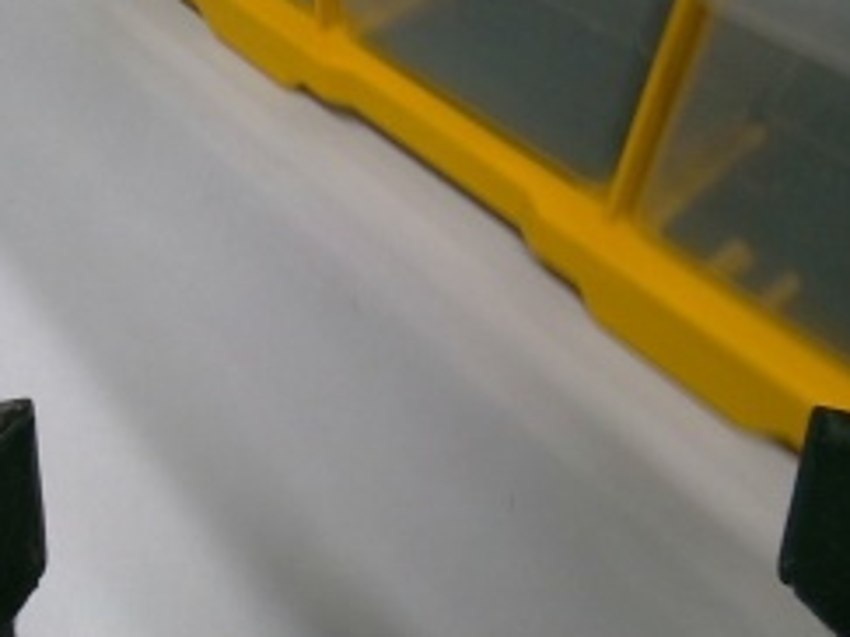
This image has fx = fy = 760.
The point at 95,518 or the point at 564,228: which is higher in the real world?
The point at 564,228.

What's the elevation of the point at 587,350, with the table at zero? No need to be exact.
0 in.

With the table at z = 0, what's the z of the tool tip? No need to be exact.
3 in.

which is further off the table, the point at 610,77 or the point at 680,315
The point at 610,77.

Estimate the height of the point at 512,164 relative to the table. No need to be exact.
1 in.

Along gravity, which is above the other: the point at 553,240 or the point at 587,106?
The point at 587,106.

